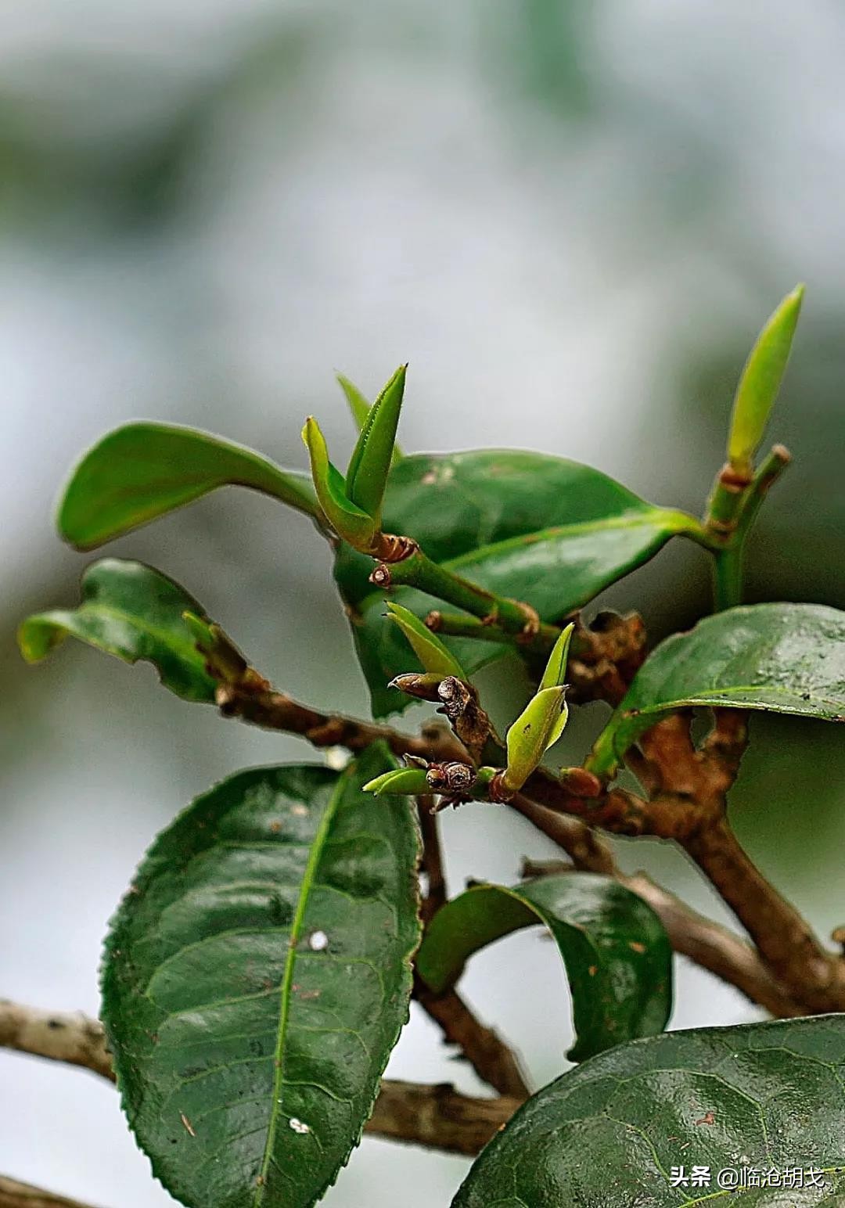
1. For this image, determine the depth of the glossy green leaf @ (x=501, y=544). Give it in millimeters. Just the number.
293
2. How far away from the viewer does the curled leaf @ (x=163, y=479) sit, in millimeters? Just the number.
310
3. how far apart the surface at (x=181, y=836) and the glossy green leaf @ (x=501, y=544)
Give it in millimeters. Just the number.
66
4. Give me the depth of the surface at (x=181, y=836). Give it in millimeters. Just the number.
276
5. Now find how far the curled leaf @ (x=163, y=479) is from the surface at (x=651, y=690). Give it in millimeters. Just the number.
93
6. How far is the surface at (x=664, y=777) away from the surface at (x=205, y=821), in millimeters? Just the number.
69
7. Distance of the surface at (x=664, y=777) from the lens, in millimeters? Just the number.
284
8. So how far away from us is the surface at (x=651, y=690) in this picture, in millimeters? Just the number.
265
